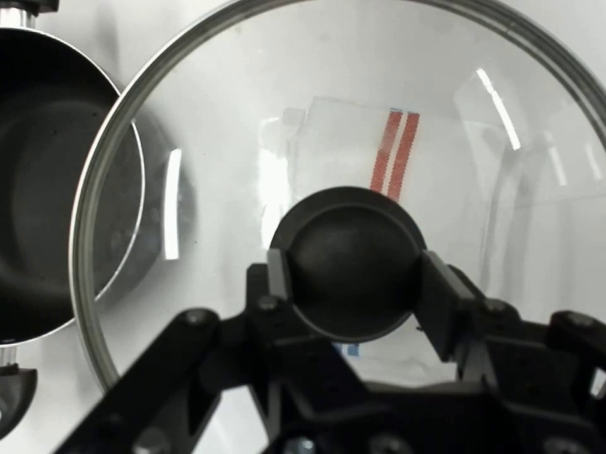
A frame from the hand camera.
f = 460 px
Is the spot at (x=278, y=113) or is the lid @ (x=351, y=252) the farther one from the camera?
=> The spot at (x=278, y=113).
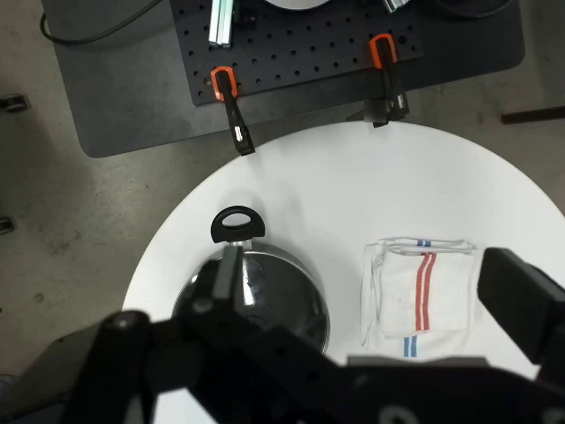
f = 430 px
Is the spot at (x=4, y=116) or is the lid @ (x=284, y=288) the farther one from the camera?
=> The spot at (x=4, y=116).
